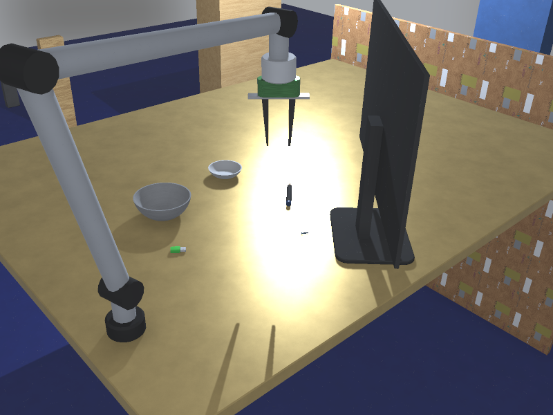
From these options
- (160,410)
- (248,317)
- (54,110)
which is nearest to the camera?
(54,110)

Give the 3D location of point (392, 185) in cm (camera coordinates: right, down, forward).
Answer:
(21.1, -4.1, 108.5)

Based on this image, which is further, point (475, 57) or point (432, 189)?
point (475, 57)

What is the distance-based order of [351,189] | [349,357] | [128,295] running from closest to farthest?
[128,295] < [351,189] < [349,357]

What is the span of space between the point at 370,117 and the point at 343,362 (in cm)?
119.5

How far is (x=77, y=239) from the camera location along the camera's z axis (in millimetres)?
1309

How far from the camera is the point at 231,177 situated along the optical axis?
1552 mm

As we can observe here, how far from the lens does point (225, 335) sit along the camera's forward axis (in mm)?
1062

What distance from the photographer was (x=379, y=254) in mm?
1273

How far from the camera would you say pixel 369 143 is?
120.4 centimetres

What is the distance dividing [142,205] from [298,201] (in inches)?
14.98

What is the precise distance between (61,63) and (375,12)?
0.805m

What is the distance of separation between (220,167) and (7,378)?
1.133m

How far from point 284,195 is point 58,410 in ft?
3.602

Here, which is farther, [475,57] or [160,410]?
[475,57]

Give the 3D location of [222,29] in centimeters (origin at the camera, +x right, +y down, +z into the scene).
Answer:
(-9.2, -30.3, 101.4)

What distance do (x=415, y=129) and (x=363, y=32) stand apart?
1553 mm

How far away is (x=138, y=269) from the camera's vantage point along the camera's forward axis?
48.10 inches

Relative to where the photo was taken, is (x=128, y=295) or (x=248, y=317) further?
(x=248, y=317)

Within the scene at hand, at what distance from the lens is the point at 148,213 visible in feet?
4.390

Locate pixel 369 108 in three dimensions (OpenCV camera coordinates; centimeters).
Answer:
(21.5, -22.8, 137.8)

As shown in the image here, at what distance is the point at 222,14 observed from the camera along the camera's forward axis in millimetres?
2808

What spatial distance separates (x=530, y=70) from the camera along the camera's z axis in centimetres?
190.5
